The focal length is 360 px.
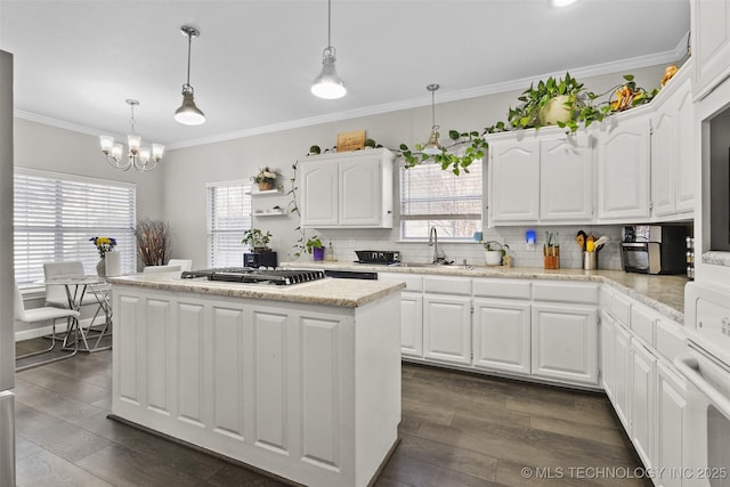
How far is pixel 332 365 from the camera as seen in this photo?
5.46ft

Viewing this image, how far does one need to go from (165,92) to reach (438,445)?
416cm

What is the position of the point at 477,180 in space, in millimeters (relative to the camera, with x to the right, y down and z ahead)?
(1196, -668, 3830)

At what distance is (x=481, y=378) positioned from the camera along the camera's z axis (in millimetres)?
3127

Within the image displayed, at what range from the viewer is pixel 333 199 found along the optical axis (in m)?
4.17

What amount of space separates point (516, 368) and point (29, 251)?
5660mm

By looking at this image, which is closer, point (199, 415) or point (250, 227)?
point (199, 415)

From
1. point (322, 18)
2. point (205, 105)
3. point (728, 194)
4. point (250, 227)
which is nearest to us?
point (728, 194)

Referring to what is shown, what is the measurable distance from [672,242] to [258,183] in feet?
14.7

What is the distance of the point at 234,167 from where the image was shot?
17.7ft

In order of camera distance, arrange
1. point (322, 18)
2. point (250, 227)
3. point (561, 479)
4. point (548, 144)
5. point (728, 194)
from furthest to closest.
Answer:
point (250, 227) > point (548, 144) > point (322, 18) > point (561, 479) > point (728, 194)

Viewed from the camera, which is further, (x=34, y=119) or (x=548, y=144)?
(x=34, y=119)

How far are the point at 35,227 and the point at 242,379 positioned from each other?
4.38m

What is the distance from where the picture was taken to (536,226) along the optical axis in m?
3.52

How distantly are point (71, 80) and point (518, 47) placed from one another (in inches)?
164

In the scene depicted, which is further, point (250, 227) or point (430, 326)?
point (250, 227)

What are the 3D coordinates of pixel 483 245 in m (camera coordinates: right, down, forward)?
(1.24, 0.02, 3.79)

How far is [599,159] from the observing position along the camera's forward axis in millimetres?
2955

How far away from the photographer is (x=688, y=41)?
277cm

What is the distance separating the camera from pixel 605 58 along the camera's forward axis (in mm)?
3174

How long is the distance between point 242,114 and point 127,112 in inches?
53.3

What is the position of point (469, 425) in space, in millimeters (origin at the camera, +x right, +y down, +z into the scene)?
(675, 1180, 2326)

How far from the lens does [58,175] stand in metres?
4.63
